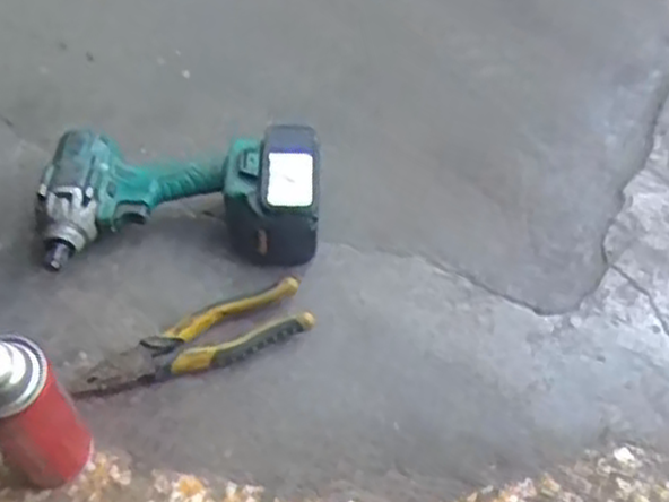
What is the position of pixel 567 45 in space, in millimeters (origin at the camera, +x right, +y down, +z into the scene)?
(259, -228, 1016)

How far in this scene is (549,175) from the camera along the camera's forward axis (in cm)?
89.9

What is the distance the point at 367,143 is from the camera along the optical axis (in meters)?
0.892

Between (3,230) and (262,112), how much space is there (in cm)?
27.5

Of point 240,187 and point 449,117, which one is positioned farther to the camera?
point 449,117

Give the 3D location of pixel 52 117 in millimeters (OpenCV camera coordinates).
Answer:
(-280, -133, 893)

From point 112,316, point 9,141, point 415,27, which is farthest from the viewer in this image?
point 415,27

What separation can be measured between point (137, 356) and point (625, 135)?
0.562 m

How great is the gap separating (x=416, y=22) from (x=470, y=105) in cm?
14.1

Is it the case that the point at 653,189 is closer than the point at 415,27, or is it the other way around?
the point at 653,189

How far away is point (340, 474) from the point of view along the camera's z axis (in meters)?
0.691

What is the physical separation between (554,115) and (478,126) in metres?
0.087

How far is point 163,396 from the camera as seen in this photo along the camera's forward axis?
2.362 feet

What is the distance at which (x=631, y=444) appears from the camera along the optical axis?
2.331 feet

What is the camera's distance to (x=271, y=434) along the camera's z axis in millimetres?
705

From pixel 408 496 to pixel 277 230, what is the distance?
24.3 cm

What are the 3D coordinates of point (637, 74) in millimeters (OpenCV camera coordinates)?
(337, -197, 1020)

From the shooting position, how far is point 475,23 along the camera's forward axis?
1.018 m

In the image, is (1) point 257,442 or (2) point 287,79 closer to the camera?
(1) point 257,442

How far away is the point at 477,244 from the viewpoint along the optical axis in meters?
0.821

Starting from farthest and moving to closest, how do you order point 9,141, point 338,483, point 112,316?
point 9,141
point 112,316
point 338,483

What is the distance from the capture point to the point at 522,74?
969 millimetres

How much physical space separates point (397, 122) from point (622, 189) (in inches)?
9.03
